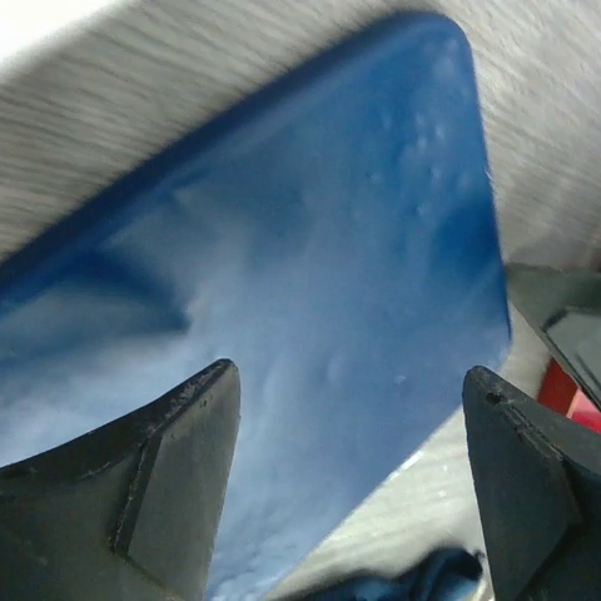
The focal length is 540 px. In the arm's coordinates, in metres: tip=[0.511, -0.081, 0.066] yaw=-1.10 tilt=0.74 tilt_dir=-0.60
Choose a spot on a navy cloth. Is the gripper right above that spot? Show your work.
Navy cloth: pixel (445, 576)
Spot straight below the gripper: (283, 317)
Offset right in the picture ≈ 0.106 m
Offset up in the picture ≈ -0.247 m
Picture right, in the arm's axes = (cos(yaw), sin(yaw)) = (cos(-1.10), sin(-1.10)) = (0.454, -0.891)
Picture up, in the arm's axes = (-sin(yaw), cos(yaw)) = (0.891, 0.454)
Move = offset right × picture right + offset up × picture up = 0.106 × (0.454, -0.891) + (-0.247) × (0.891, 0.454) = (-0.172, -0.207) m
New position = tip + move = (0.511, -0.081) + (-0.172, -0.207) = (0.339, -0.288) m
Length of the move = √((-0.172)² + (-0.207)²) = 0.269 m
Lined up (within 0.02 m)? 0.269 ≥ 0.02, so no
